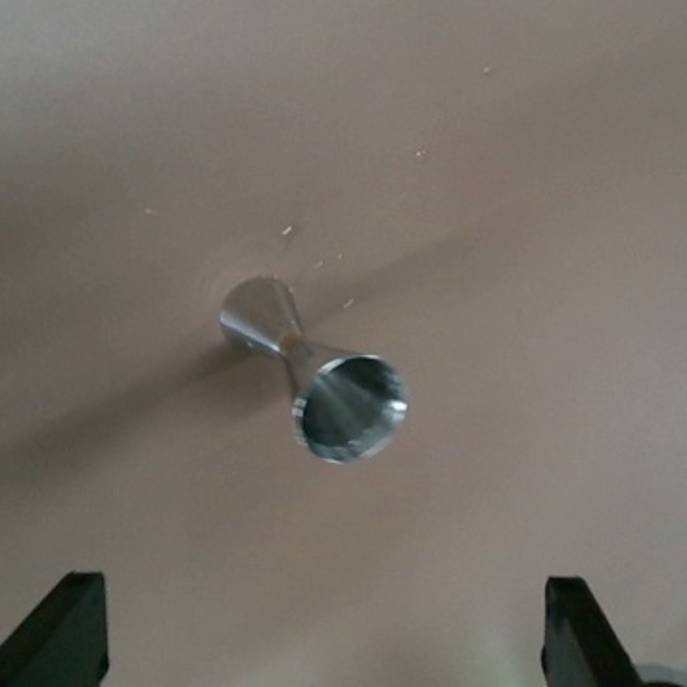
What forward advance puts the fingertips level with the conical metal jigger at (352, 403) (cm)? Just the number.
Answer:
14.9
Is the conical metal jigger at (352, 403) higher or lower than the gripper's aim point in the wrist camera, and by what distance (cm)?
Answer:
up 0.8
